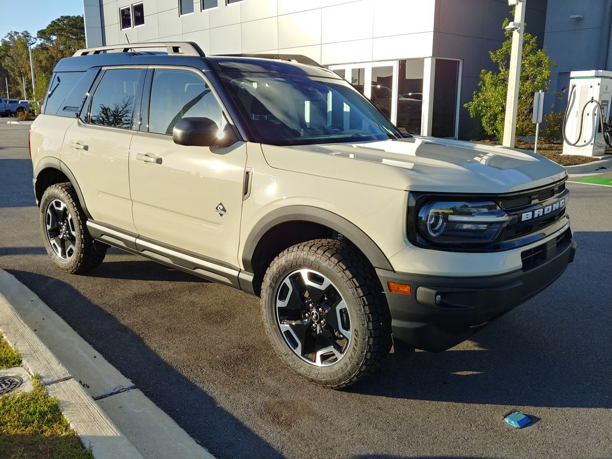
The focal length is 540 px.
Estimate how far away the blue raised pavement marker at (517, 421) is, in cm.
294.3
